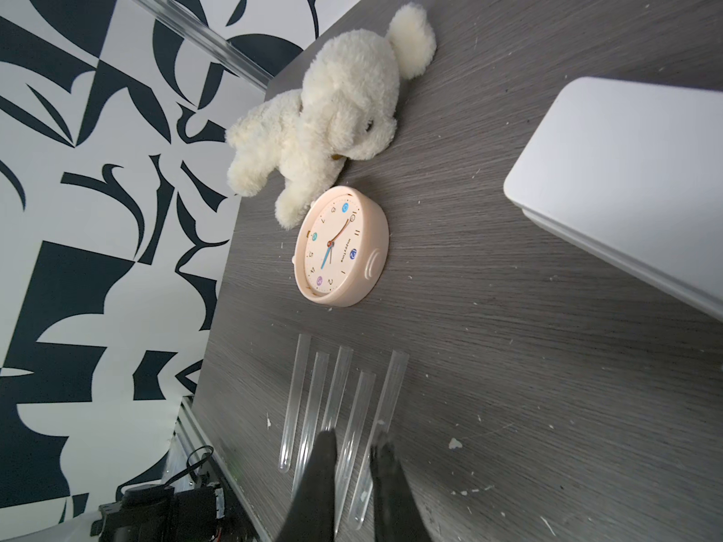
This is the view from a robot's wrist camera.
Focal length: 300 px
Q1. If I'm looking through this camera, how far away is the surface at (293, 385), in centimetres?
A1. 37.8 centimetres

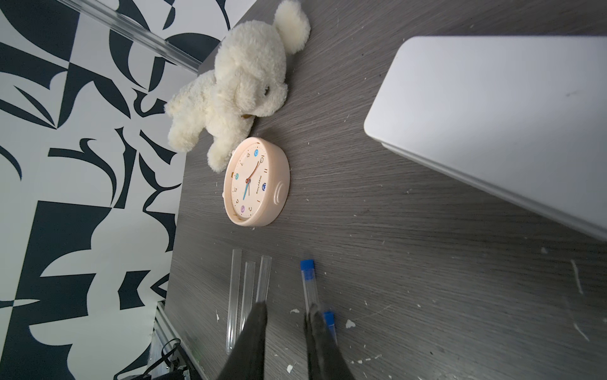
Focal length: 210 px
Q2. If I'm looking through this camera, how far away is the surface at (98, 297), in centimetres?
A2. 54.8 centimetres

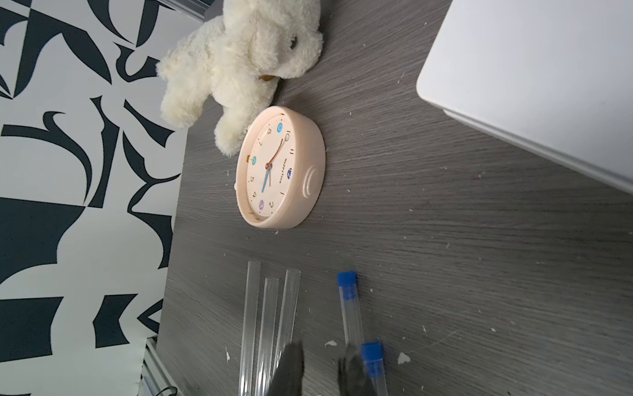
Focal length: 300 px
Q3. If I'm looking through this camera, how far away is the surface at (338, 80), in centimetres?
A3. 30.7 centimetres

